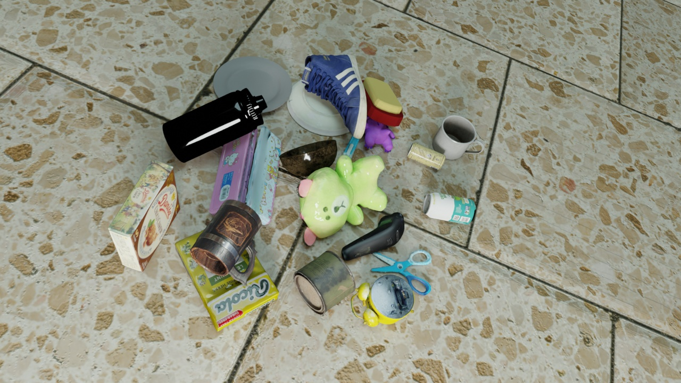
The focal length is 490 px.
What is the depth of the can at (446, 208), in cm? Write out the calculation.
Endpoints: (423, 202), (474, 212)
Actual size ≈ 11.1 cm
Size in pixels = √((474 − 423)² + (212 − 202)²) = 52 px
Depth = focal length × actual size ÷ size in pixels = 490 × 11.1 ÷ 52 = 104.6 cm
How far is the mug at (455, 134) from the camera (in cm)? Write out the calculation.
Endpoints: (431, 143), (484, 143)
Actual size ≈ 12.2 cm
Size in pixels = 484 − 431 = 53 px
Depth = focal length × actual size ÷ size in pixels = 490 × 12.2 ÷ 53 = 112.8 cm
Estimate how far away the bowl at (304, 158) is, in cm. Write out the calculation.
Endpoints: (282, 166), (337, 148)
Actual size ≈ 11.9 cm
Size in pixels = √((337 − 282)² + (166 − 148)²) = 58 px
Depth = focal length × actual size ÷ size in pixels = 490 × 11.9 ÷ 58 = 100.5 cm
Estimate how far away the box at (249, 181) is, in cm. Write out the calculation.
Endpoints: (265, 126), (211, 213)
Actual size ≈ 20.9 cm
Size in pixels = √((265 − 211)² + (213 − 126)²) = 102 px
Depth = focal length × actual size ÷ size in pixels = 490 × 20.9 ÷ 102 = 100.4 cm
